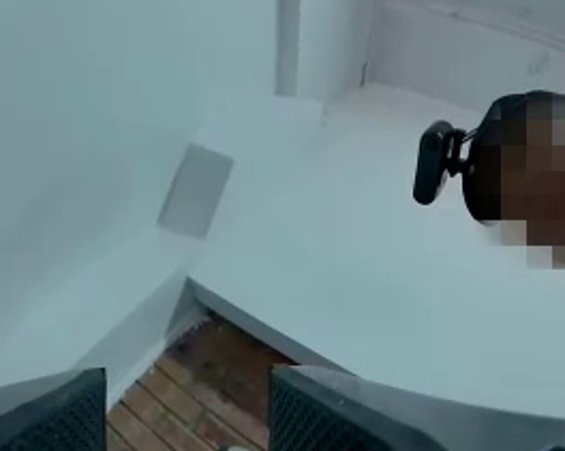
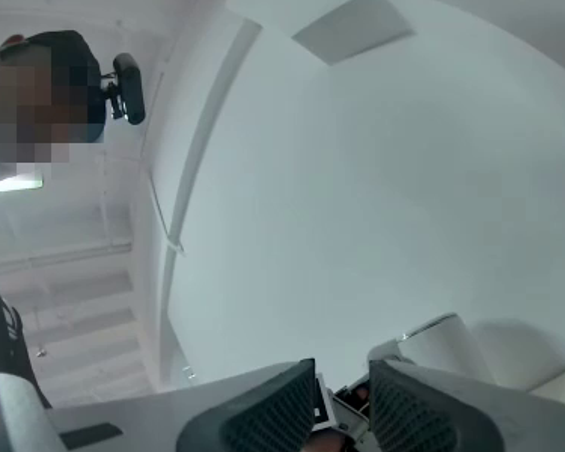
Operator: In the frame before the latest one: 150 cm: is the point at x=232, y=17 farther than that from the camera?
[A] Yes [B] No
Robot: [B]
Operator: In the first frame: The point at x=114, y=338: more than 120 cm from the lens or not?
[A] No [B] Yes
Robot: [A]
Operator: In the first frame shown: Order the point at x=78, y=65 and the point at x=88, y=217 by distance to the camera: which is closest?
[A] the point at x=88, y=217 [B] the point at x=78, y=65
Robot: [B]
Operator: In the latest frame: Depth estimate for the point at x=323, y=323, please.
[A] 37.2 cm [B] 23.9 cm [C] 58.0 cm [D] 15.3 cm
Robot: [C]
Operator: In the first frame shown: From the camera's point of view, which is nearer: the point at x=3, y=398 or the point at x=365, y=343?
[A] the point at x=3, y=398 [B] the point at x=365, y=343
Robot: [A]
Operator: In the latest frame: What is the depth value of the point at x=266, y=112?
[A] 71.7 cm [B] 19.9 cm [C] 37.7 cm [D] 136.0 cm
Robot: [A]
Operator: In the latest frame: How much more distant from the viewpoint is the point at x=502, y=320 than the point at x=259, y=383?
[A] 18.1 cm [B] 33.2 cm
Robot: [A]
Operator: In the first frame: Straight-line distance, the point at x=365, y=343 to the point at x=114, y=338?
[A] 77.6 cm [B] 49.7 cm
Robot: [B]
